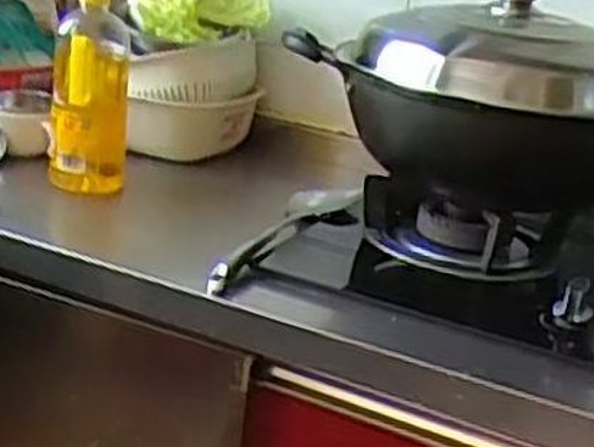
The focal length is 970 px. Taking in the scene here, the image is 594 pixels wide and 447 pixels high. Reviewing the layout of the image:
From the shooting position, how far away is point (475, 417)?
87.5 cm

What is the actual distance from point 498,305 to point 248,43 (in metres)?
0.592

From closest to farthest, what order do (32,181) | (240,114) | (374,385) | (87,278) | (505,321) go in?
(374,385) → (87,278) → (505,321) → (32,181) → (240,114)

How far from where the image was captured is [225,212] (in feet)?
4.563

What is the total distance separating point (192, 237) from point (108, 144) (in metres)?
0.207

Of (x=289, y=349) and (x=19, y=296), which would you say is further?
(x=19, y=296)

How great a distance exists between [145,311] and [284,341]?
6.38 inches

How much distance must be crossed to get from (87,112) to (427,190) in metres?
0.424

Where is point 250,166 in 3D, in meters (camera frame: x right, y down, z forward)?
(-0.068, -0.085, 1.440)

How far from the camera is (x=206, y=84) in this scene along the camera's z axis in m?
1.370

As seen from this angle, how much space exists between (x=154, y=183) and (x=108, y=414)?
36.8cm

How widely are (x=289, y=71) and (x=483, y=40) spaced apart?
0.567 meters

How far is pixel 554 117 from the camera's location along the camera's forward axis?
0.956m

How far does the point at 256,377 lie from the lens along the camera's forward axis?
3.234 feet

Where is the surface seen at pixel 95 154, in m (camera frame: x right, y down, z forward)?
(-0.248, -0.085, 1.208)

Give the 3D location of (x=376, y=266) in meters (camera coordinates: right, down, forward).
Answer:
(0.094, 0.051, 1.150)

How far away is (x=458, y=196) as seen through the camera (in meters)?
1.083

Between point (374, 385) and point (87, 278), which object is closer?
point (374, 385)

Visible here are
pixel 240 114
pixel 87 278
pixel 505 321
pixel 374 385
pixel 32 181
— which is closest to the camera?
pixel 374 385

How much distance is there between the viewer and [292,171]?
59.38 inches

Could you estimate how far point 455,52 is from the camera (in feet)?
3.241

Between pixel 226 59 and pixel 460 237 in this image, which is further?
pixel 226 59

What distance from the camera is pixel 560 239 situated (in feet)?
4.266
